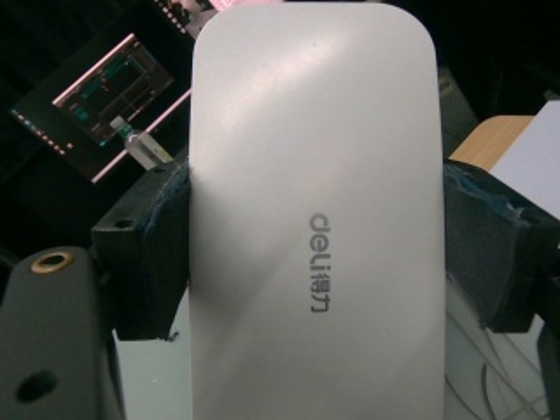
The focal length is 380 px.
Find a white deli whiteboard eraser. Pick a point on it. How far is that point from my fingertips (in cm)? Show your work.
Where the fingertips would meet: pixel (309, 193), depth ≈ 10.8 cm
White deli whiteboard eraser: pixel (315, 217), depth ≈ 9.2 cm
Forward = object depth − fingertip depth = 9.2 − 10.8 = -1.6 cm
Right of the fingertips ≈ 0.1 cm
Down from the fingertips ≈ 0.6 cm
Distance = √(forward² + right² + down²) = √((-1.6)² + 0.1² + 0.6²) = 1.7 cm
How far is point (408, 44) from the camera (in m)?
0.090
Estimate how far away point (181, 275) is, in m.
0.090
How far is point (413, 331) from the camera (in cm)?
9.6
